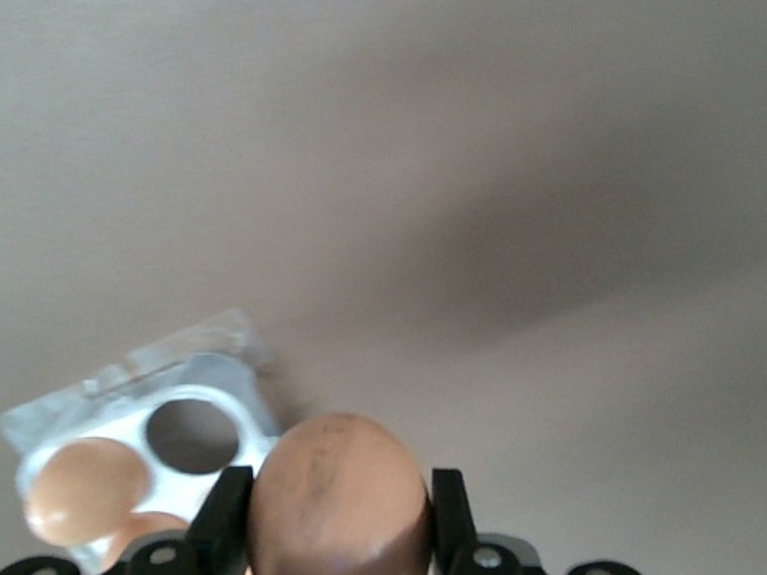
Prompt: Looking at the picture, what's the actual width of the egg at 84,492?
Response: around 1.5 in

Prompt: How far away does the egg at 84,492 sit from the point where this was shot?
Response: around 9.9 in

